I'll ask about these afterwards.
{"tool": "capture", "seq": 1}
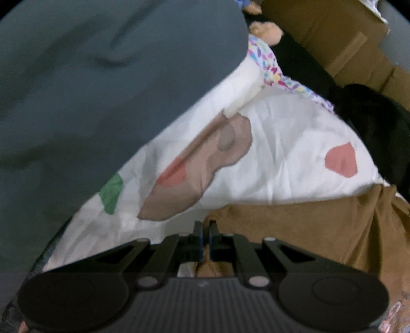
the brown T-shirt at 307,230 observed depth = 18.0 cm
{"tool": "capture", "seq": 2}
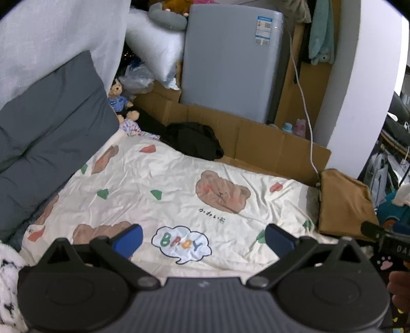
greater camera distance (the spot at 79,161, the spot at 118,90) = The spot at 118,90
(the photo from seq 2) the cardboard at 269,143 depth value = 83.4 cm
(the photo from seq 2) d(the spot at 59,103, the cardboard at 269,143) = 91.2 cm
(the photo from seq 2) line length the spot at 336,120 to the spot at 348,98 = 11.6 cm
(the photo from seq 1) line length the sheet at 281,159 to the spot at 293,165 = 1.6 cm
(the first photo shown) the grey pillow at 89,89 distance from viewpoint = 11.5 cm
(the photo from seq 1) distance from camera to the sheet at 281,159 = 20.6 cm
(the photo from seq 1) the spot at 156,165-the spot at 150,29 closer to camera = The spot at 150,29
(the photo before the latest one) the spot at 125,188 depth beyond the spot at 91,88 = 10.4 cm
